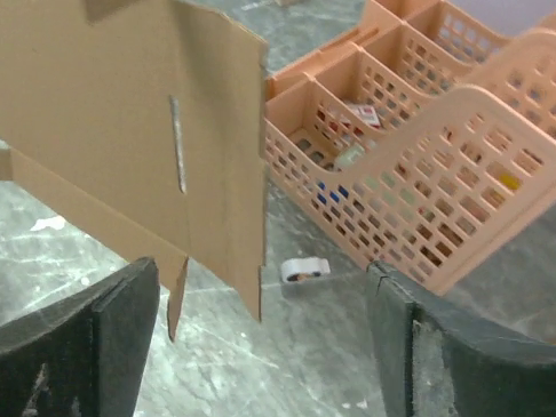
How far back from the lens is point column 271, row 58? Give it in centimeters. 63.8cm
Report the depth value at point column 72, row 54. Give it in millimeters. 224mm
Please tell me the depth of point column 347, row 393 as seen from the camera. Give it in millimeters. 425mm
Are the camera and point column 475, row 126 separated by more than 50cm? nope
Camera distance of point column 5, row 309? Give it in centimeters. 44.0cm
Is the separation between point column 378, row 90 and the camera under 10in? nope
